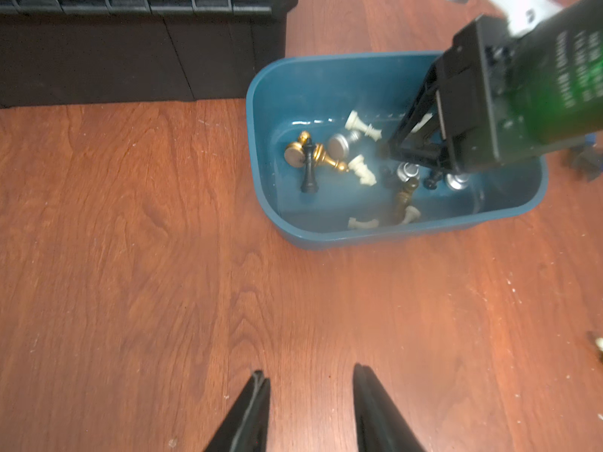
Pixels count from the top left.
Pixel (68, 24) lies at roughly 203 millimetres from the camera.
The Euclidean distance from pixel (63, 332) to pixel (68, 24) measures 224 millimetres.
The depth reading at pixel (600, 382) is 210 millimetres.
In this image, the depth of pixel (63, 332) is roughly 213 millimetres.
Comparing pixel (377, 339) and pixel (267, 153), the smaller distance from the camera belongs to pixel (377, 339).
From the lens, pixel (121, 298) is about 223 millimetres away.
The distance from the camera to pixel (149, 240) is 240 millimetres.
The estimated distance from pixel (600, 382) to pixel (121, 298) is 429 millimetres.
